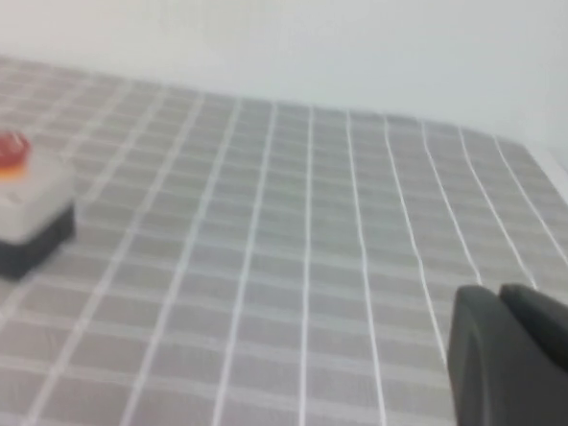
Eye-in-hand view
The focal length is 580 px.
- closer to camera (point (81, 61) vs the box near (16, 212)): The box near (16, 212).
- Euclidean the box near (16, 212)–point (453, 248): 13.6 inches.
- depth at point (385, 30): 27.2 inches.
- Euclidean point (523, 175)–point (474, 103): 5.0 inches.
